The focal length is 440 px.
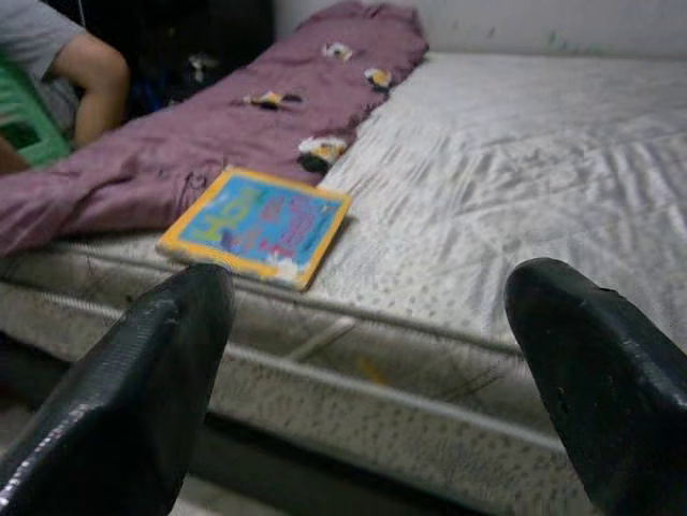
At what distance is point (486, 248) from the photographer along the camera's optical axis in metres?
0.507

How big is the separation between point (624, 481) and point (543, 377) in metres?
0.025

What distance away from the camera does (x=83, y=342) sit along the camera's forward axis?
1.924ft

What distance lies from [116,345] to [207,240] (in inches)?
18.22

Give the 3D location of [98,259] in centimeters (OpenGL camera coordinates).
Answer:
(-29.5, -0.2, -51.9)

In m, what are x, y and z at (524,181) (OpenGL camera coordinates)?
(0.268, 0.116, -0.654)

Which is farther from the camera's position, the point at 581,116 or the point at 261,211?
the point at 581,116

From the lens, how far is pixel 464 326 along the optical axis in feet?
1.343

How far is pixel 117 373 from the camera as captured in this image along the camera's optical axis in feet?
0.190

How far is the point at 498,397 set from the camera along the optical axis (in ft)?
1.255

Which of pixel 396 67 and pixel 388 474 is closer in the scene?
pixel 388 474

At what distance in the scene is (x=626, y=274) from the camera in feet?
1.505

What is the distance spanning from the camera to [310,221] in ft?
1.756

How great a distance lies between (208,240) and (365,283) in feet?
0.623

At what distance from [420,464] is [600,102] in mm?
892

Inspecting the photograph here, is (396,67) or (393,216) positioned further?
(396,67)

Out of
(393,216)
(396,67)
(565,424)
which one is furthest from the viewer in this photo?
(396,67)

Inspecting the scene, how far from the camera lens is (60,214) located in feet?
1.702

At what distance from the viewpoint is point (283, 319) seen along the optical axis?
0.447 m

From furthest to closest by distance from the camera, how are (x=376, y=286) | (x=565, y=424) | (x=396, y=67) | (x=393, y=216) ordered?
(x=396, y=67) > (x=393, y=216) > (x=376, y=286) > (x=565, y=424)

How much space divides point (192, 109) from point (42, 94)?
56.4cm

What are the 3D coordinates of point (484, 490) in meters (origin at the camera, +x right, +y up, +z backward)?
(0.143, -0.240, -0.450)

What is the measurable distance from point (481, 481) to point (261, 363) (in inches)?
10.08
